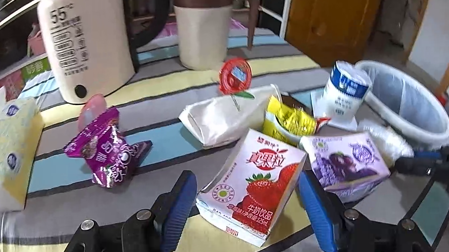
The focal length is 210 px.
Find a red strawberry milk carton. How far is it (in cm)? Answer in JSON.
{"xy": [245, 200], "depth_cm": 11.9}
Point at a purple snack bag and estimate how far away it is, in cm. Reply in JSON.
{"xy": [101, 144], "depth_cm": 13.2}
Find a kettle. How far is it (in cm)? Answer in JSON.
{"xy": [90, 42], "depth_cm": 18.1}
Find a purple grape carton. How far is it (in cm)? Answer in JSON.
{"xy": [349, 165], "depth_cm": 14.5}
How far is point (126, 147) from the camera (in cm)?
13.7
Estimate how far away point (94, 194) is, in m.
0.134
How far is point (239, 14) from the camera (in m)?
1.209
